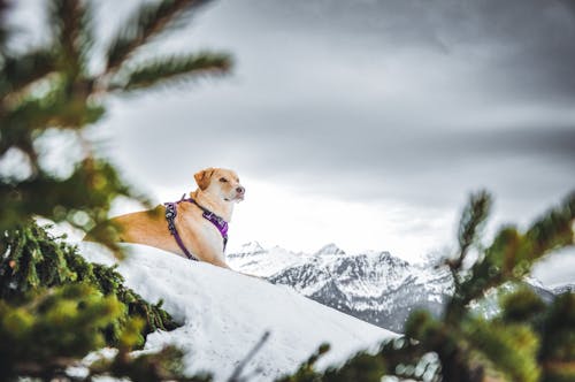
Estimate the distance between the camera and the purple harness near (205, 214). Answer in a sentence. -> The camera is separated from the purple harness near (205, 214) by 221.1 centimeters.
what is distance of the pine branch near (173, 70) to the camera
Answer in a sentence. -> The pine branch near (173, 70) sits 63.0 centimeters from the camera.
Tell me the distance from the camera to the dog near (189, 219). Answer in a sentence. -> The dog near (189, 219) sits 220.9 centimeters from the camera.
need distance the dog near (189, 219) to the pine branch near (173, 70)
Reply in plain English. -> Straight-line distance, the dog near (189, 219) to the pine branch near (173, 70): 163.3 centimeters.
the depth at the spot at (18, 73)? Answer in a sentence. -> Along the camera's viewing axis, the spot at (18, 73) is 61.7 centimeters out.
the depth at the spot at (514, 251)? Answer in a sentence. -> The spot at (514, 251) appears at a camera distance of 66.1 centimeters.
